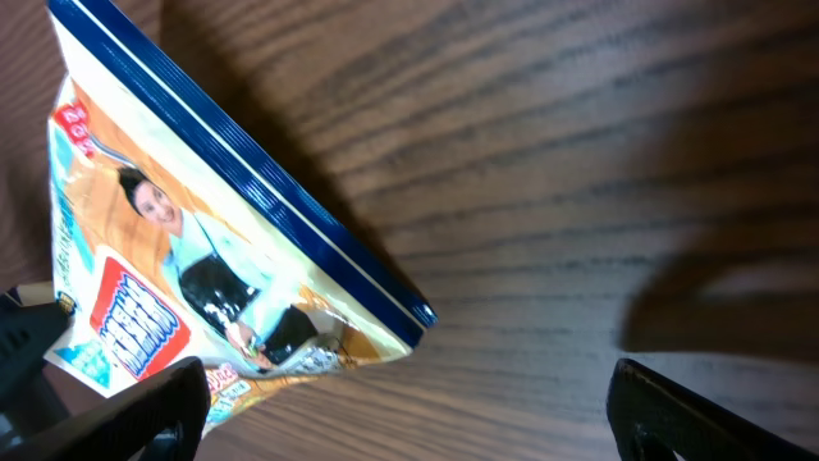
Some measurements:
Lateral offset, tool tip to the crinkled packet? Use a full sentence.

The side-to-side move that centers the gripper on the crinkled packet is 6.1 cm left.

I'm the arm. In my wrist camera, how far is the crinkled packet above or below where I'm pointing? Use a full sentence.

In the gripper's frame, the crinkled packet's up/down displacement from the approach line is 0.5 cm up.

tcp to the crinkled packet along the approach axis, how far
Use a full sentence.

Only counting the approach direction, the crinkled packet is forward of the fingertip plane by 4.1 cm.

